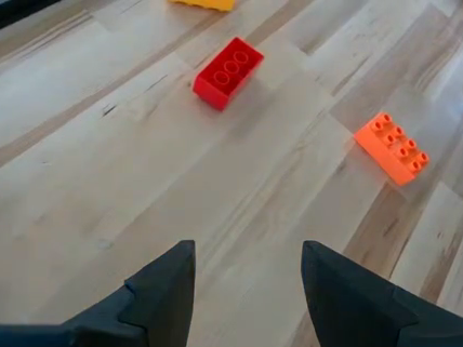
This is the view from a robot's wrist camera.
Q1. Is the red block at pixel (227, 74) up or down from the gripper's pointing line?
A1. up

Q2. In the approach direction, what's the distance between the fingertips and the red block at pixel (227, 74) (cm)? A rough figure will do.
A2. 21cm

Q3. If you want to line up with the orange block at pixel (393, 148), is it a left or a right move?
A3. right

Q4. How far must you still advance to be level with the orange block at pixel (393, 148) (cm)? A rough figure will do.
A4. 21cm

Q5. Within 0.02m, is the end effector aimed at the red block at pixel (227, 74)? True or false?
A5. false

